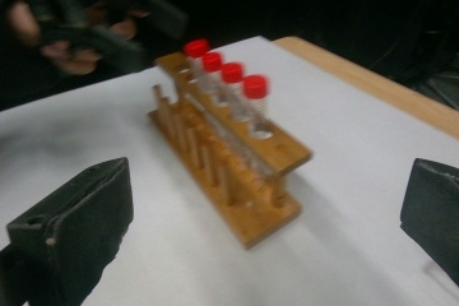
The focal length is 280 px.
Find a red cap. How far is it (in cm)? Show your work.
Location: (255, 80)
Endpoints: (244, 86), (267, 86)
Apparent size = 267 - 244 = 23 px
Physical size ≈ 1.7 cm
Depth = focal length × physical size / apparent size = 280 × 1.7 / 23 = 20.7 cm
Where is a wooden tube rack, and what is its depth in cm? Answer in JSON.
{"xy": [239, 165], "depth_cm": 30.8}
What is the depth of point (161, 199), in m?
0.297
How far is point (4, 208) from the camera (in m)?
0.294
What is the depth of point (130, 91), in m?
0.464
